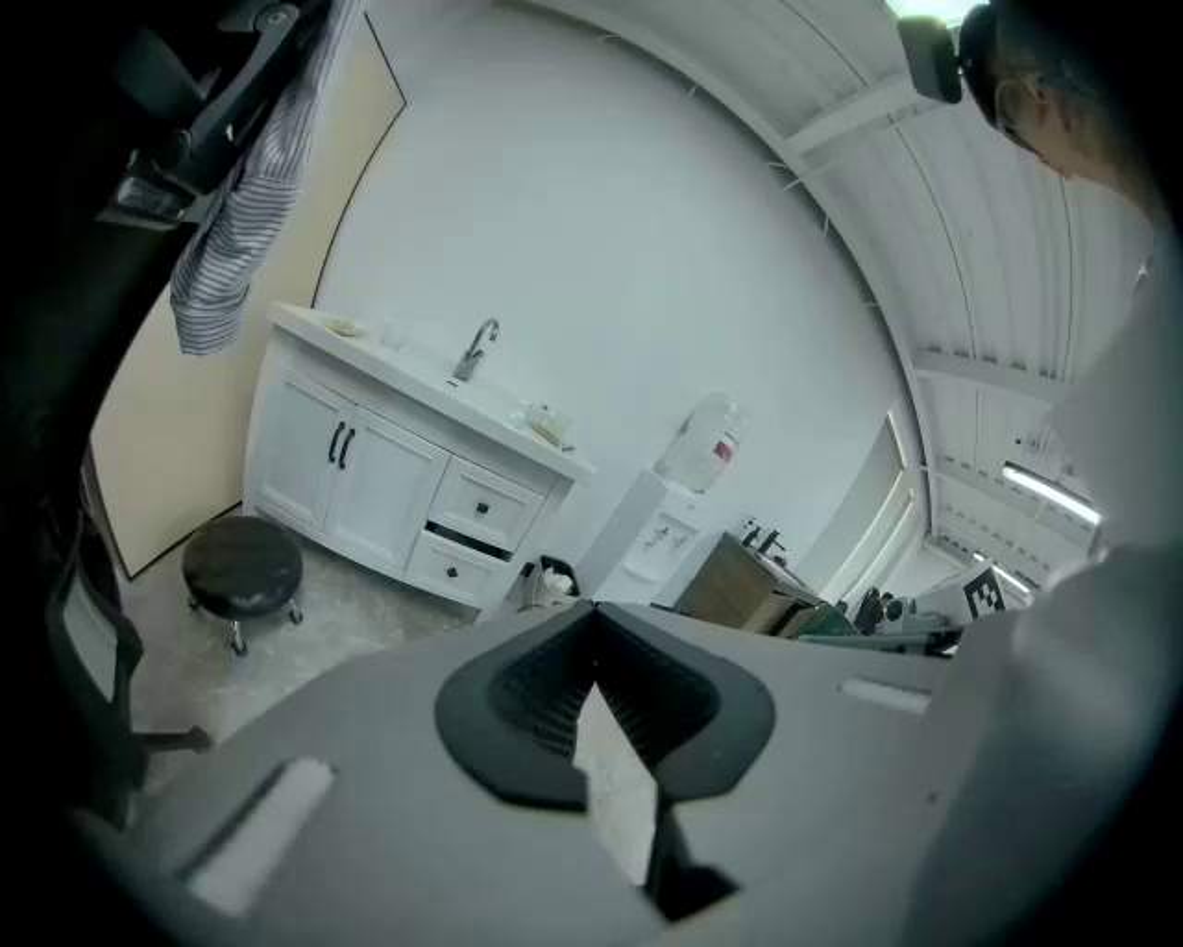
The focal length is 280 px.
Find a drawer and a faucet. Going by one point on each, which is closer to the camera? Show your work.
Drawer: at (477, 504), depth ≈ 75.9 cm
Faucet: at (466, 367), depth ≈ 94.6 cm
Comparison: 75.9 < 94.6
Closer: drawer
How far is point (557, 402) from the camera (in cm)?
116.6
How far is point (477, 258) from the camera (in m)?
0.89
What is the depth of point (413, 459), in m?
0.67
